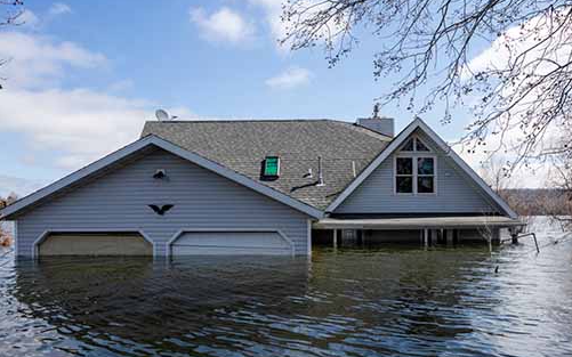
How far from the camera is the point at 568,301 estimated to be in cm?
835

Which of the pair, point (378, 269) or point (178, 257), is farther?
point (178, 257)

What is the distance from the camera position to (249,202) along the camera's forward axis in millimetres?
15941

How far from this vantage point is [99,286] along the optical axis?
35.1 feet

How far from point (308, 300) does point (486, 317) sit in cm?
311

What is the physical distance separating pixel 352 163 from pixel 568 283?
12.2 m

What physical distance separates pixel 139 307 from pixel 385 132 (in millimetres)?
20804

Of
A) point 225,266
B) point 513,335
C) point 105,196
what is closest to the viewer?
point 513,335

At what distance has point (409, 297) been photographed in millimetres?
9054

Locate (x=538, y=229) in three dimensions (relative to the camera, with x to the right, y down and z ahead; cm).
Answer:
(1565, 320, 2943)

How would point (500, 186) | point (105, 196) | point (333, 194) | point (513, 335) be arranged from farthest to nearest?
point (500, 186), point (333, 194), point (105, 196), point (513, 335)

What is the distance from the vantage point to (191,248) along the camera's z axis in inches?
635

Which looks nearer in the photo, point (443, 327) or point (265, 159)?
point (443, 327)

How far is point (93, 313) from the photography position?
8.10 meters

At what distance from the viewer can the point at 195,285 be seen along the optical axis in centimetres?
1060

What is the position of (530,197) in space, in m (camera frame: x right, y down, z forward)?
(14.56, 1.18, 28.43)

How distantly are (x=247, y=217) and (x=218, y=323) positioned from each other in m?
8.81

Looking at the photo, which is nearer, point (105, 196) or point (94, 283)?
point (94, 283)

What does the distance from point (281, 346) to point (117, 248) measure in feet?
39.0

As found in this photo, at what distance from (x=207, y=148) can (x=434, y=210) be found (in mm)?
10507

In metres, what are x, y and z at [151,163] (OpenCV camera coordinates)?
(-4.36, -0.44, 16.15)

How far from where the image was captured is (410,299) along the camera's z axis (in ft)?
28.9

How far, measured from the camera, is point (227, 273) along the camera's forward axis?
40.7ft
